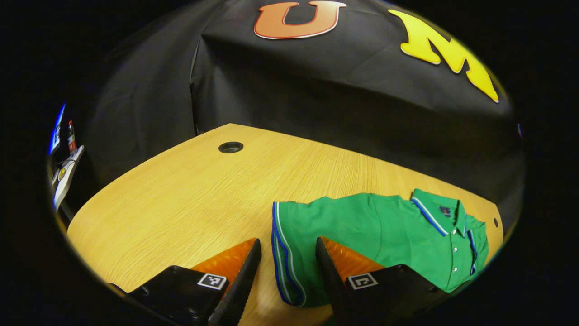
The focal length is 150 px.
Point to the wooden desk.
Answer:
(181, 194)

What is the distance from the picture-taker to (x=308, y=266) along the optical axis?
0.337ft

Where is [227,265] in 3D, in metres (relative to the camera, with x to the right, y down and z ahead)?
(-0.042, 0.077, 0.070)

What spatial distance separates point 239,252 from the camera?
0.296 ft

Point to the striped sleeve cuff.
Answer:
(284, 258)

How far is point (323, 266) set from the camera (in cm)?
8.1

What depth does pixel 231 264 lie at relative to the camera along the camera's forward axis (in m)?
0.071

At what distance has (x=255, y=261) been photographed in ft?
0.310

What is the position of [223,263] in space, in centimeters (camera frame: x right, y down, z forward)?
(-4.5, 7.7, 7.1)

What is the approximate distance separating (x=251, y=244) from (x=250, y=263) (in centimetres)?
2.6

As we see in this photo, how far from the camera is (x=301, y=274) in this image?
0.095m

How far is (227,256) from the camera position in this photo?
8.1 centimetres

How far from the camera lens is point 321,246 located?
10.4cm
